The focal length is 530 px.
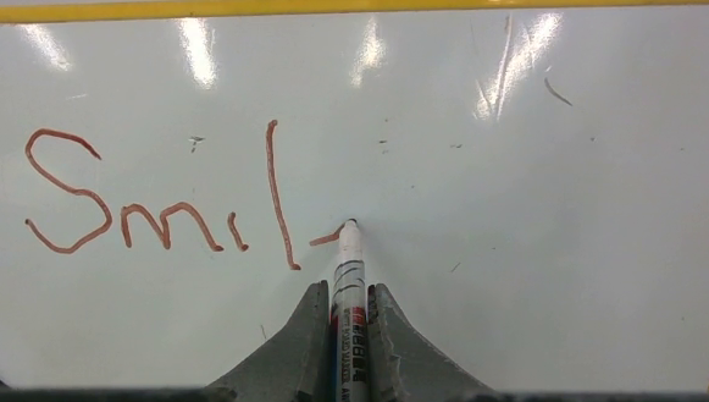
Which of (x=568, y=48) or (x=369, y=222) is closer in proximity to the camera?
(x=568, y=48)

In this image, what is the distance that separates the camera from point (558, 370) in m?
0.216

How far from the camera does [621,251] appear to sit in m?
0.202

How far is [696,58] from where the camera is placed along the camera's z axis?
0.183 m

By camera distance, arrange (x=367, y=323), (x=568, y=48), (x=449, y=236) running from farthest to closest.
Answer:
(x=449, y=236), (x=568, y=48), (x=367, y=323)

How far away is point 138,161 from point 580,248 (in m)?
0.178

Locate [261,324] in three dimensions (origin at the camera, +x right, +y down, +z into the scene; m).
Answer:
(-0.040, 0.054, 0.226)

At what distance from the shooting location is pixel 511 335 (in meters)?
0.215

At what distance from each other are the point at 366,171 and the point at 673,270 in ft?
0.411

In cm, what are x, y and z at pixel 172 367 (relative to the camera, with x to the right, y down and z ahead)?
(-8.3, 7.6, 23.7)

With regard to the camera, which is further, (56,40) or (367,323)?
(56,40)

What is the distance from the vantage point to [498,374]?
21.9 cm

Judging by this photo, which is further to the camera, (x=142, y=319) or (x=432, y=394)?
(x=142, y=319)

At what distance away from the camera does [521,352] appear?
21.6cm

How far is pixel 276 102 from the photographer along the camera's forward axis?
201 millimetres

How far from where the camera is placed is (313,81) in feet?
0.648

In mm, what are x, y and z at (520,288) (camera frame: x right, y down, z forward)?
(67, 35, 209)

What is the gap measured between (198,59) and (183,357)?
0.130 m

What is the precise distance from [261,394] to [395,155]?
5.48 inches

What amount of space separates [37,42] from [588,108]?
0.679ft

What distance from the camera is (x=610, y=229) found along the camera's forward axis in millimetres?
200

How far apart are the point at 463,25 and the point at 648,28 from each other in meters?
0.063

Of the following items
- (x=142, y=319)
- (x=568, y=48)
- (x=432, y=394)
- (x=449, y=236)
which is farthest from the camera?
(x=142, y=319)
